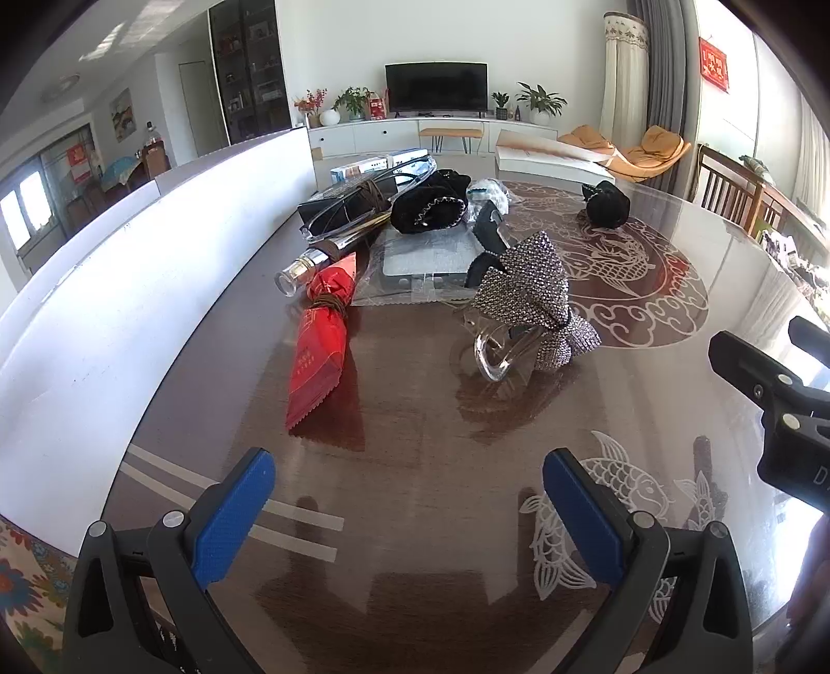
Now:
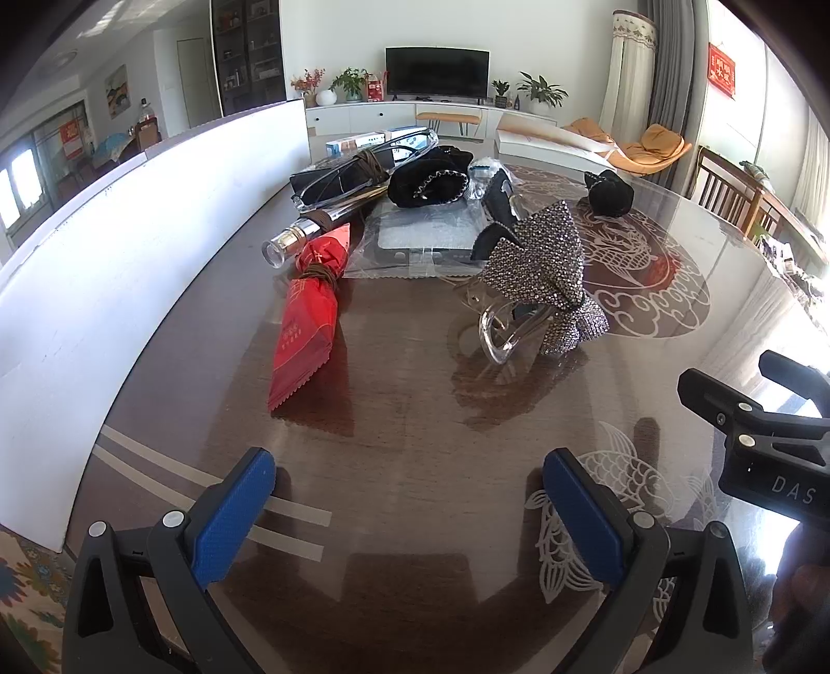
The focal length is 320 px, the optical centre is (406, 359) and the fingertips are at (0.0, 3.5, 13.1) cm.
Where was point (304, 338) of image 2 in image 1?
[316, 364]
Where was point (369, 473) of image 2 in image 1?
[378, 484]
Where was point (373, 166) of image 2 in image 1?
[375, 196]
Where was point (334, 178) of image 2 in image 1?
[340, 208]
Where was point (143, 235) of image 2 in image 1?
[162, 268]
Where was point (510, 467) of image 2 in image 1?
[505, 476]
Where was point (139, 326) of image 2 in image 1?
[160, 354]
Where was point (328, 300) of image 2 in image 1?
[338, 329]
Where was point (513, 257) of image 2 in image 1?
[502, 284]
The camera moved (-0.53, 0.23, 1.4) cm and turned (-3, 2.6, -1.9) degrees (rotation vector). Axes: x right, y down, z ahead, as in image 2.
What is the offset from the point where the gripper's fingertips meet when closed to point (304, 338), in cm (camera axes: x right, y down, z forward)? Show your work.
Same point in image 1: (316, 364)
Lens distortion: small
Without the rotation = (316, 364) rotated by (3, -2.6, 1.9) degrees = (300, 344)
Disparity in y = 344 - 338 = 6 px, too small to triangulate
Depth ≈ 12.7 cm
Right of the camera ≈ -4.2 cm
Down from the camera ≈ -0.9 cm
From the fingertips = (right, down, depth) - fingertips = (-4.2, -0.9, 12.7) - (0.0, 3.5, 13.1) = (-4.2, -4.4, -0.4) cm
Would the fingertips close on that exact spot? no
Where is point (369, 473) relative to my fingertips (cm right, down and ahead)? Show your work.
Same point in image 1: (378, 484)
Lens distortion: too large to triangulate
Depth ≈ 11.6 cm
Right of the camera ≈ -1.4 cm
Down from the camera ≈ 4.3 cm
From the fingertips = (right, down, depth) - fingertips = (-1.4, 4.3, 11.6) - (0.0, 3.5, 13.1) = (-1.4, 0.8, -1.5) cm
Would the fingertips close on that exact spot? yes
